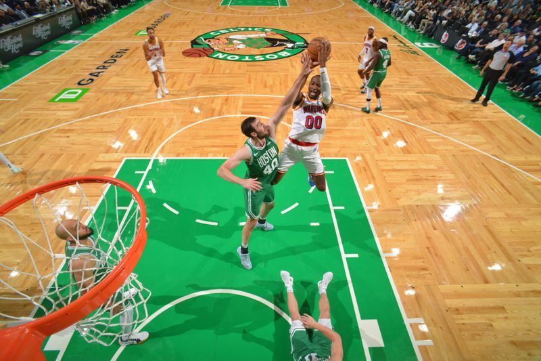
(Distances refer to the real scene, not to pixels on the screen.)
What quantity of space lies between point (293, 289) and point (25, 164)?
619cm

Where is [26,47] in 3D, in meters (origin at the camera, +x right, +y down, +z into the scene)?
(-9.74, -5.29, 11.90)

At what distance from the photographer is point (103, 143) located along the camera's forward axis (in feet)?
22.8

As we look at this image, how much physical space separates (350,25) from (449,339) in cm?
1640

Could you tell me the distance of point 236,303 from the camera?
398 centimetres

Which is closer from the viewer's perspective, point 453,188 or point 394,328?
point 394,328

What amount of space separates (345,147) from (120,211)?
16.1 ft

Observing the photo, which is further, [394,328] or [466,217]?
[466,217]

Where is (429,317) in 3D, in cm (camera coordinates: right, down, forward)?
(206, 178, 387)

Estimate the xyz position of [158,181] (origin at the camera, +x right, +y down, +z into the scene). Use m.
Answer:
(-2.22, 0.01, 5.92)

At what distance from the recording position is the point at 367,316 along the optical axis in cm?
384

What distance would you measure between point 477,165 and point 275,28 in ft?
40.4

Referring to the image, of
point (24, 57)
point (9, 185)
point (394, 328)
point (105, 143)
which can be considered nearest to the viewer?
point (394, 328)

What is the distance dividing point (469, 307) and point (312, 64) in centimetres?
384

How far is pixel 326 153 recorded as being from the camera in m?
6.74

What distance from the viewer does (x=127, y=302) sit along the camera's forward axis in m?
3.89

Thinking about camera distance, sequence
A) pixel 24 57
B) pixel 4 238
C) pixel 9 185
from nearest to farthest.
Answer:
pixel 4 238 → pixel 9 185 → pixel 24 57

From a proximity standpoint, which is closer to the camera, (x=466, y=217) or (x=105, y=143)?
(x=466, y=217)

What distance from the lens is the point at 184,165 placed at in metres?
6.32

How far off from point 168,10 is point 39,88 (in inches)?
478

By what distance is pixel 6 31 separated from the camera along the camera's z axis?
10.8 m

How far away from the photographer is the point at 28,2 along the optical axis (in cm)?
1414

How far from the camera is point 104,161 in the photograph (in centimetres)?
639
